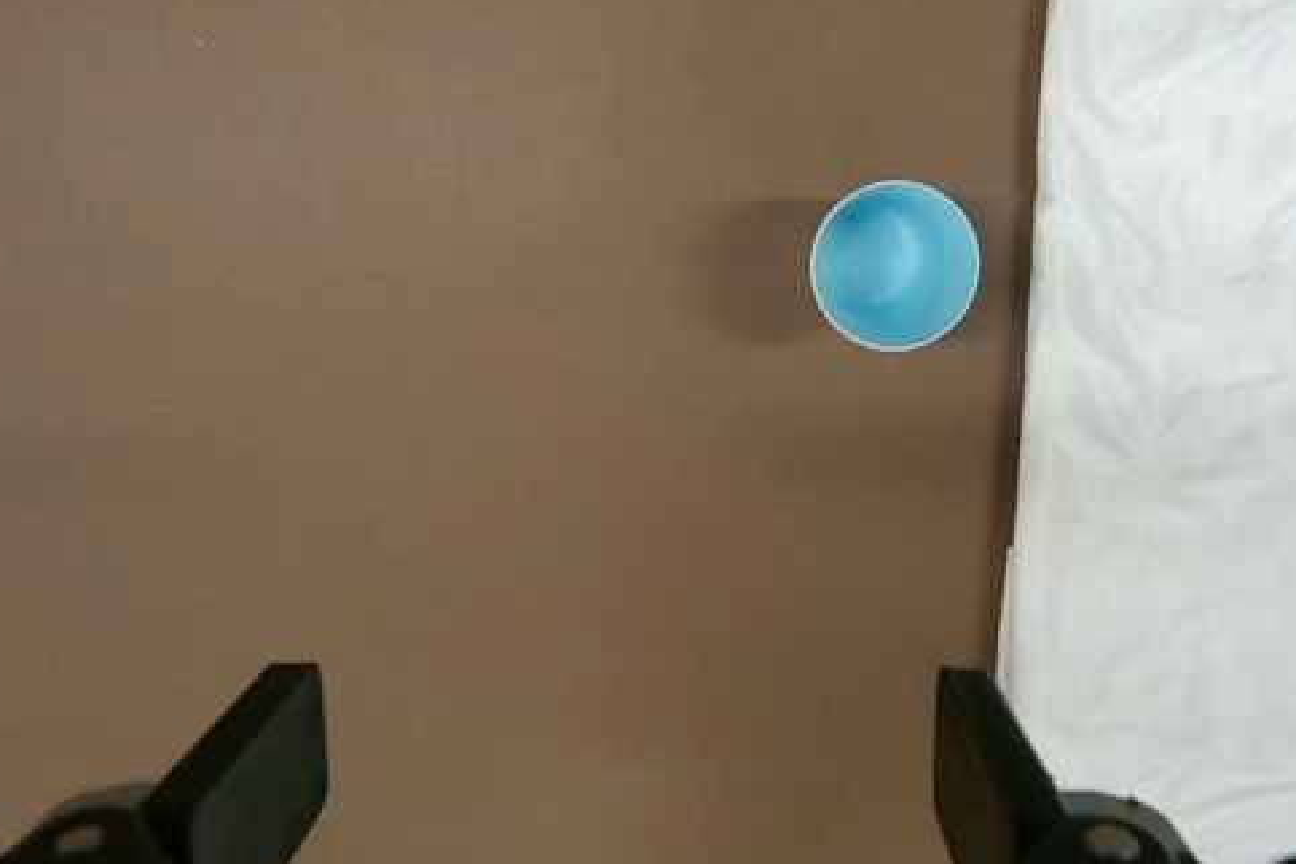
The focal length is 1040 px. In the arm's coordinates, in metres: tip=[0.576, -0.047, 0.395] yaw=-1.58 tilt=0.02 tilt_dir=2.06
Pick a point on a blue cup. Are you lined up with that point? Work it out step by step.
Blue cup: at (897, 248)
Going straight down, the gripper lands at: (693, 382)
Gap right in the picture ~ 0.108 m
Gap up in the picture ~ 0.071 m
Picture right, in the arm's axes = (cos(yaw), sin(yaw)) = (cos(-1.58), sin(-1.58)) = (-0.009, -1.000)
Picture up, in the arm's axes = (-sin(yaw), cos(yaw)) = (1.000, -0.009)
Move = gap right * picture right + gap up * picture up = 0.108 * (-0.009, -1.000) + 0.071 * (1.000, -0.009) = (0.070, -0.109) m
Target = tip + move = (0.576, -0.047) + (0.070, -0.109) = (0.646, -0.156) m
Length of the move = sqrt(0.070**2 + (-0.109)**2) = 0.130 m
Lined up (within 0.02 m)? 0.130 >= 0.02, so no
